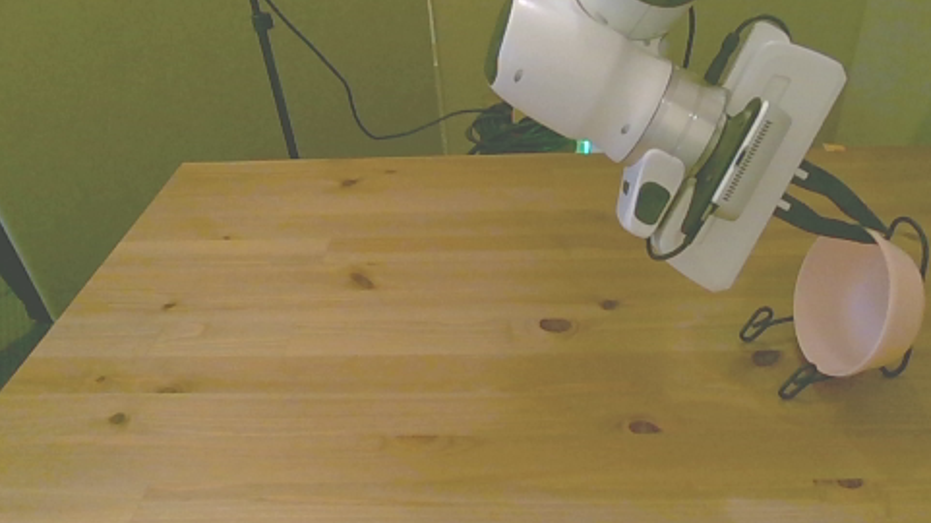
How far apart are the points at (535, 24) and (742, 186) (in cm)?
19.9
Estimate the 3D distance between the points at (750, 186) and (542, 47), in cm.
19.1
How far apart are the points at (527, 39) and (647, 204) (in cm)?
15.0
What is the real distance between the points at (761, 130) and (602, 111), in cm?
12.5
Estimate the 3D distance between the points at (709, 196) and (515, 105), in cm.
16.4
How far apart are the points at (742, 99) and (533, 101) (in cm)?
15.7
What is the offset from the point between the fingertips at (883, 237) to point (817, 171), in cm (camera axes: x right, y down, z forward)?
-6.0, -5.1, -2.0
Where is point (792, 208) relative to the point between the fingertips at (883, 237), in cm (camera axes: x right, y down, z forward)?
-7.8, -2.3, -1.5
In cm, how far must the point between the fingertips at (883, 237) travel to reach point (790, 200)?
8.6
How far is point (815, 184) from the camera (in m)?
0.591
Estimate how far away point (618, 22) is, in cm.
57.0
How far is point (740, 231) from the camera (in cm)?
59.0
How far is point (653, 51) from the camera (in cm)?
59.0
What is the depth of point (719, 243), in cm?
59.2
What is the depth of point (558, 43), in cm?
54.4
